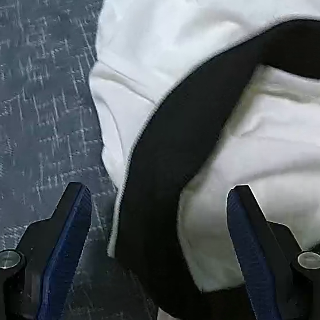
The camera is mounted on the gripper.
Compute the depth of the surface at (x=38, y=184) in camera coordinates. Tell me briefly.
The surface at (x=38, y=184) sits about 18.0cm away.
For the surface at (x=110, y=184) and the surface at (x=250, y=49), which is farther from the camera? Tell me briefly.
Looks like the surface at (x=110, y=184).
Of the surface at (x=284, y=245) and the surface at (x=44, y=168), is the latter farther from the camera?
Yes
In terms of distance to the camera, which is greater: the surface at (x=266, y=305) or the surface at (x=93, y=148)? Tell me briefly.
I'd go with the surface at (x=93, y=148).
